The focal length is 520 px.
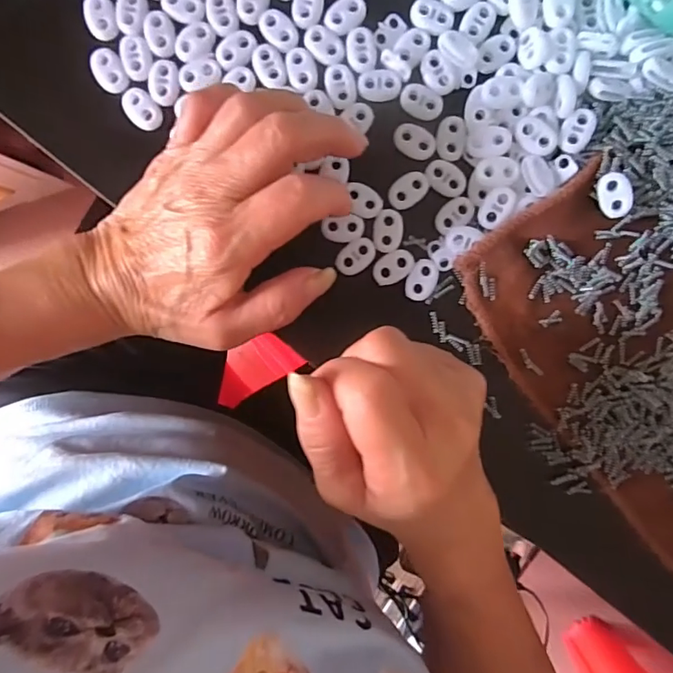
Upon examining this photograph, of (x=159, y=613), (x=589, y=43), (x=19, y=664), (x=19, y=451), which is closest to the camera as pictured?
(x=19, y=664)

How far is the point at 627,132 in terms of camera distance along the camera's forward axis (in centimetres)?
26.8

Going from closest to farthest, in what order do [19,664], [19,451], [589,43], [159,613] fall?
[19,664], [159,613], [589,43], [19,451]

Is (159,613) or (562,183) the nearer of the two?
(159,613)

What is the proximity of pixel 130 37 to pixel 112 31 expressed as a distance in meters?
0.010

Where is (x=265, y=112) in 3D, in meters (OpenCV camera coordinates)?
(-0.030, -0.095, 0.219)

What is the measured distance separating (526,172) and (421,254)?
6.7cm

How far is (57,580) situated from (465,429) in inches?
6.60

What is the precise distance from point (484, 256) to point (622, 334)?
0.089 metres

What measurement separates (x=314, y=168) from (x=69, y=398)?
0.250 meters

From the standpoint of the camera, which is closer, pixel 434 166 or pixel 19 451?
pixel 434 166

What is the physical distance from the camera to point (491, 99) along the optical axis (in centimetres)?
26.7

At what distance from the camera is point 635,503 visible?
288mm

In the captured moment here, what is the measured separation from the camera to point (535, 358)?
0.923ft

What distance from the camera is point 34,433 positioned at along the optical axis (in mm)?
364

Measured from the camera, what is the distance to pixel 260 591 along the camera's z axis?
0.810 ft

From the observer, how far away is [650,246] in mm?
279

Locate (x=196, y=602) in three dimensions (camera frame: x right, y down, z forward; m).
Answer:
(-0.059, 0.112, 0.218)

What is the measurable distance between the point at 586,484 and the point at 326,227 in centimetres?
20.3

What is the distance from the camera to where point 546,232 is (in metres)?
0.271

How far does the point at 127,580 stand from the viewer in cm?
20.9

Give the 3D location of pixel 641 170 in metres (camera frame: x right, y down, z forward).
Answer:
(0.159, -0.087, 0.271)

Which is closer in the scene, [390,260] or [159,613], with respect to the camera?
[159,613]
